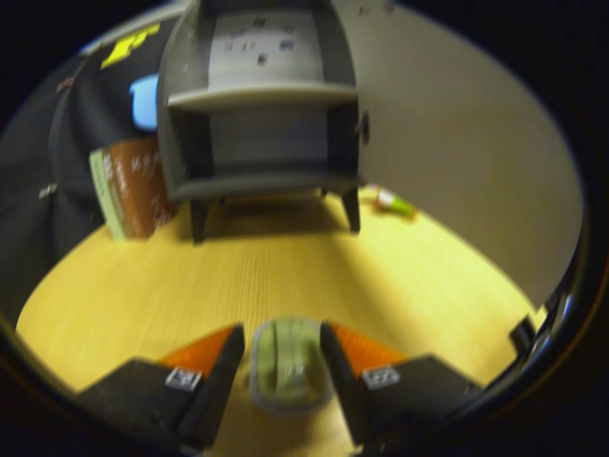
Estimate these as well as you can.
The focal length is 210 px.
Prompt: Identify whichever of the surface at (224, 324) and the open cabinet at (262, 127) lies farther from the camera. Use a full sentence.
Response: Of the surface at (224, 324) and the open cabinet at (262, 127), the one sitting further away is the open cabinet at (262, 127).

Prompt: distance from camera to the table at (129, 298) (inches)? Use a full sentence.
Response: The camera sees the table at (129, 298) at a depth of 8.5 inches.

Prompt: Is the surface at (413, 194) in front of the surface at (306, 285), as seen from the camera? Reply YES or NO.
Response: YES

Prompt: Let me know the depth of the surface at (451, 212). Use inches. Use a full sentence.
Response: The distance between the camera and the surface at (451, 212) comes out to 6.4 inches.

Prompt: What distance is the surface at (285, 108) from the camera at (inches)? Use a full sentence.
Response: The surface at (285, 108) has a depth from the camera of 17.6 inches.

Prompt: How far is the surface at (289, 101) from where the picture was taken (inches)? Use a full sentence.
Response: The distance between the camera and the surface at (289, 101) comes out to 14.5 inches.

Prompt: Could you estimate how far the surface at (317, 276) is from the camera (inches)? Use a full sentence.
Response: The z-distance from the camera to the surface at (317, 276) is 11.9 inches.

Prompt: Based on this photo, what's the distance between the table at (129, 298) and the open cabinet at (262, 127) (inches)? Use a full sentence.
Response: In the real scene, the table at (129, 298) and the open cabinet at (262, 127) are separated by 21.9 inches, point to point.

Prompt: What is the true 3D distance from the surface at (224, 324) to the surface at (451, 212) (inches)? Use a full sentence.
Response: The distance of the surface at (224, 324) from the surface at (451, 212) is about 11.4 inches.

